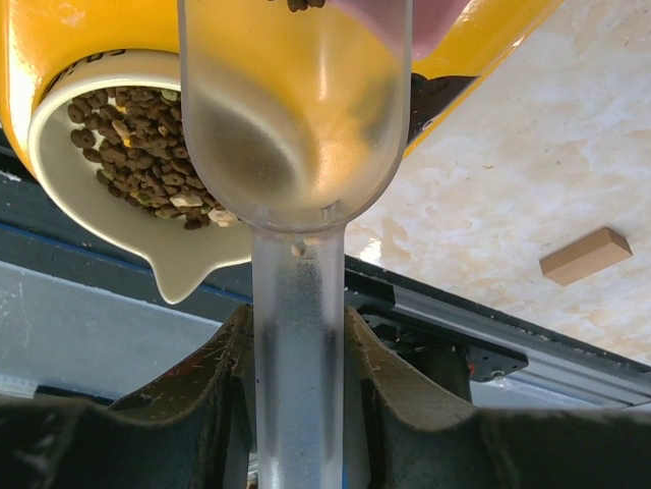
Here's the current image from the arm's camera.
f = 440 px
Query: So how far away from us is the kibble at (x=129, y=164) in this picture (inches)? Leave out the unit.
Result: 8.6
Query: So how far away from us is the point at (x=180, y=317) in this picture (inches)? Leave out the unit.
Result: 16.5
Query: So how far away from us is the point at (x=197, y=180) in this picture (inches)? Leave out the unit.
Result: 8.1
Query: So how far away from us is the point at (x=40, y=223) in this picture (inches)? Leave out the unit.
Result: 12.5
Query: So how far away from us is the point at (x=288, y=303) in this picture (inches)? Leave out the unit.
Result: 4.3
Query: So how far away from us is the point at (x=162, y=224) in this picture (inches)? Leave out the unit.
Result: 10.1
